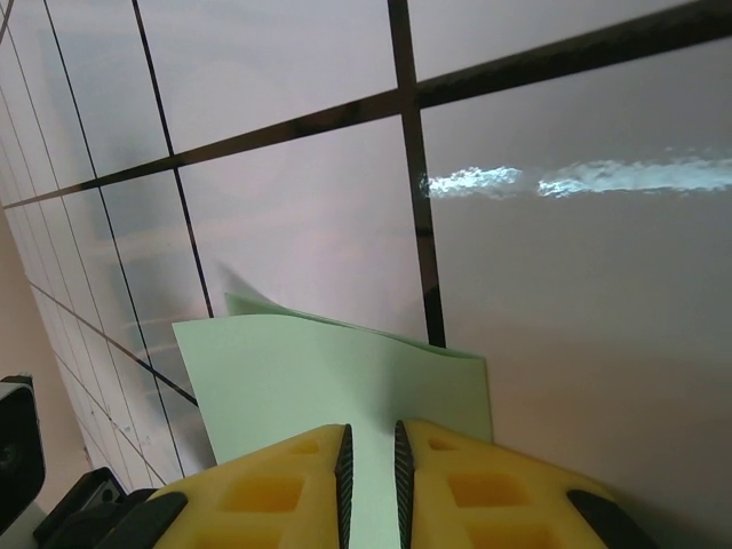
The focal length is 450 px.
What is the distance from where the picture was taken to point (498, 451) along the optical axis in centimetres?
7.5

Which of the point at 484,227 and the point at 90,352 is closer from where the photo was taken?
the point at 484,227

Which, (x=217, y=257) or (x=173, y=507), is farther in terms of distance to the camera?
(x=217, y=257)

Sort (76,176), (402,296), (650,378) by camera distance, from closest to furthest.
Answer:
(650,378) → (402,296) → (76,176)

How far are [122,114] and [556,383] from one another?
0.559 ft

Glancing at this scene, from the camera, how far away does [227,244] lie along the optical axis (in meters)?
0.131

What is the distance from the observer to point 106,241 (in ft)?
0.771

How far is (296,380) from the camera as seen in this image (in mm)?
122

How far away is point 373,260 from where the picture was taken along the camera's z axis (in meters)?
0.087

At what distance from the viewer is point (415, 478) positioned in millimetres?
68

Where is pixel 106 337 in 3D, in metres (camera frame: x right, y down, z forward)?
(-0.180, 0.041, 0.312)

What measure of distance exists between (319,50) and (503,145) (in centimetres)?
4.1

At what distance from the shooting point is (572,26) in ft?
0.166

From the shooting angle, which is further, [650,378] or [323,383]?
[323,383]

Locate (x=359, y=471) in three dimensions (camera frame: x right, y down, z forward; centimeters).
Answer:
(-0.1, 4.8, 11.2)

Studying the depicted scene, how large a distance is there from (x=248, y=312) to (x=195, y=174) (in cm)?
4.4

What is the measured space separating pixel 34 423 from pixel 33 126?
0.222m

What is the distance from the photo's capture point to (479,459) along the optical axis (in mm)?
73

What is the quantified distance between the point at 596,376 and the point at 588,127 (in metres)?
0.032

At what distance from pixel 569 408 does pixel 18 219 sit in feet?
1.979

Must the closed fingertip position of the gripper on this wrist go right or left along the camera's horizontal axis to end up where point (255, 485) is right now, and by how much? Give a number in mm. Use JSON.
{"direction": "left", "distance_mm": 19}

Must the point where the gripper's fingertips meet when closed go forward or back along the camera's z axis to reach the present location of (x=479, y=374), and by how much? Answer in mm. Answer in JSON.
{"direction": "back", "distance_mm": 18}

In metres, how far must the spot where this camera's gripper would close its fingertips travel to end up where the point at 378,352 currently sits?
0.019

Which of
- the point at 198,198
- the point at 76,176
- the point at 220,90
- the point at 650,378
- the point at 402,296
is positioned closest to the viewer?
the point at 650,378

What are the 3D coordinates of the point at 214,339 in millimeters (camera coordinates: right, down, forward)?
(-50, 20, 150)

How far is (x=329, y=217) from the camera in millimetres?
92

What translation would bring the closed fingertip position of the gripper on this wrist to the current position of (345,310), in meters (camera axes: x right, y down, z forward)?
(-0.006, -0.028, 0.005)
